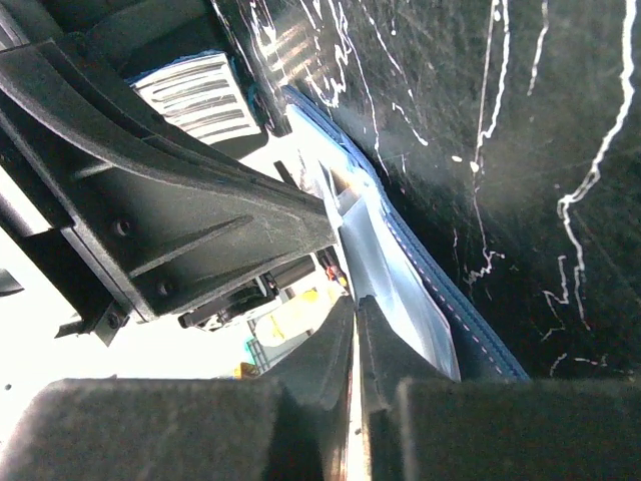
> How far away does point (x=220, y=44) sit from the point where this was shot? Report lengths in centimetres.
About 32 cm from the camera.
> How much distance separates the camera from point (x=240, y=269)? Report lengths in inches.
I'd say 7 in.
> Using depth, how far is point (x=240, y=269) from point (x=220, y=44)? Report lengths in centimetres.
roughly 21 cm
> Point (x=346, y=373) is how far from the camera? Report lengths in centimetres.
Point (x=346, y=373) sits about 9 cm away.
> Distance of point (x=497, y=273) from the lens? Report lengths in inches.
Its depth is about 3 in.
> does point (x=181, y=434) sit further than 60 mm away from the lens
nope
